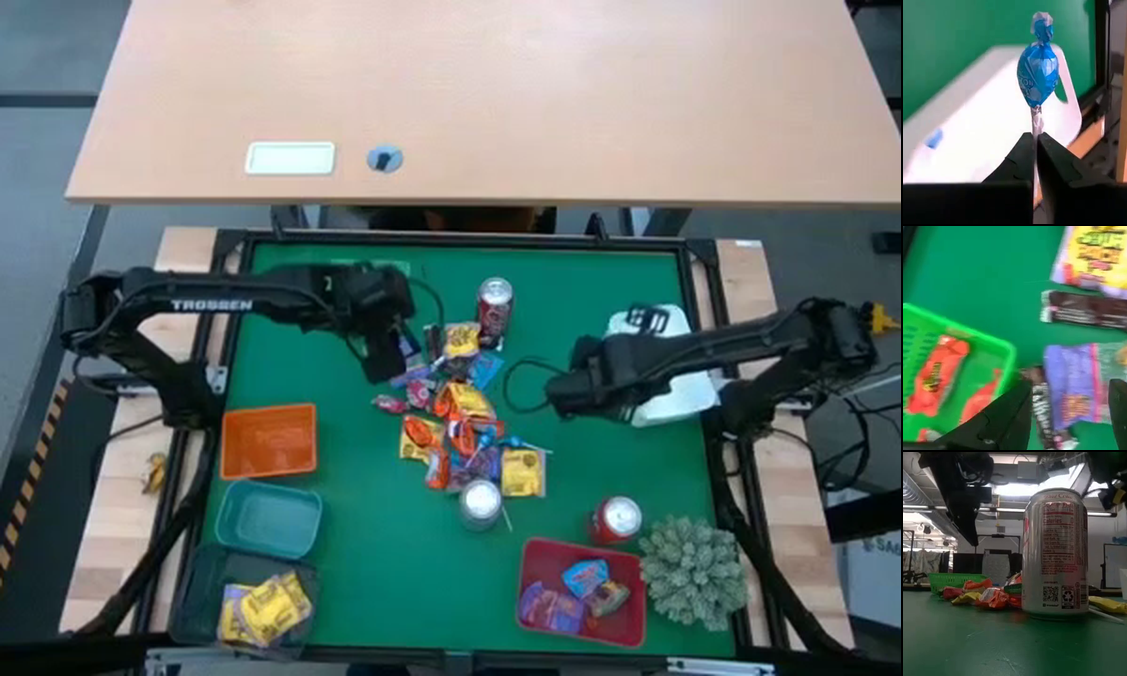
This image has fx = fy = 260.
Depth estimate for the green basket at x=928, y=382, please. 24.2 centimeters
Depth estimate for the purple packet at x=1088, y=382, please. 21.1 centimeters
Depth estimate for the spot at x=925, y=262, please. 29.7 centimeters
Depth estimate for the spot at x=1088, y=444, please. 21.4 centimeters
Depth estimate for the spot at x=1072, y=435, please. 21.5 centimeters
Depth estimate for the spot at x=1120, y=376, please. 20.6 centimeters
